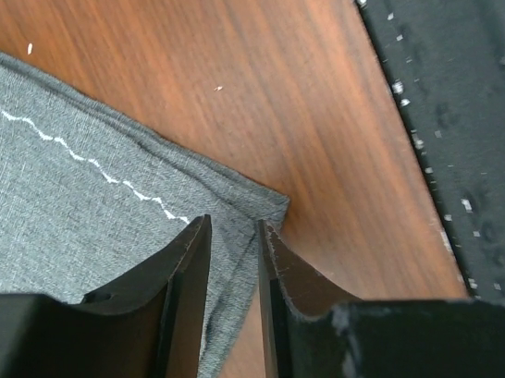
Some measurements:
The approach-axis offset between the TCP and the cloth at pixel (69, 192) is 4.1 centimeters.
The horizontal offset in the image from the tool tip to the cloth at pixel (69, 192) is 9.2 centimeters left.
